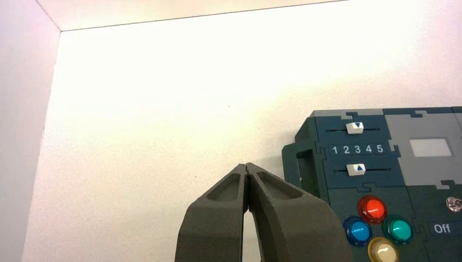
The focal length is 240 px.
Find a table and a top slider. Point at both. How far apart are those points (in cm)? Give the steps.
Table: pixel (137, 137), depth: about 41.5 cm
Top slider: pixel (354, 127), depth: about 31.0 cm
Difference across the image: about 32.8 cm
Depth difference = 41.5 - 31.0 = 10.5 cm
Distance = sqrt(difference across the image^2 + depth difference^2) = sqrt(32.8^2 + 10.5^2) = 34.4 cm
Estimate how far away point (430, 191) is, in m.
0.288
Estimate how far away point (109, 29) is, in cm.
51.7
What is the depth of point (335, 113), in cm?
33.1
